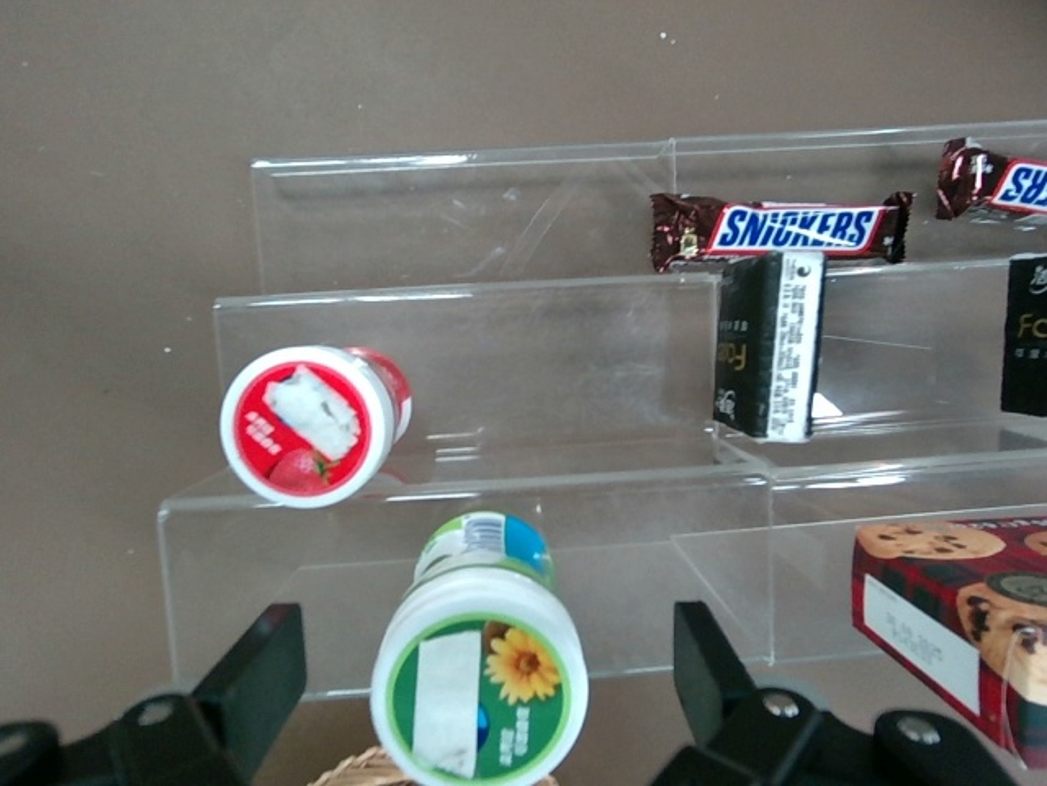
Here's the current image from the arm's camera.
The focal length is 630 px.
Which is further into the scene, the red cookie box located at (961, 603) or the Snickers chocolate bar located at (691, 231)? the Snickers chocolate bar
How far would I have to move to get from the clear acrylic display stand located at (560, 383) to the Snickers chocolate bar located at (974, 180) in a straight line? 10.0 inches
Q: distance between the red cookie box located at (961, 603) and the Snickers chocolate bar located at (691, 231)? 8.8 inches
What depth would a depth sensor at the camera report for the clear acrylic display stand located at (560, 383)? 13.5 inches
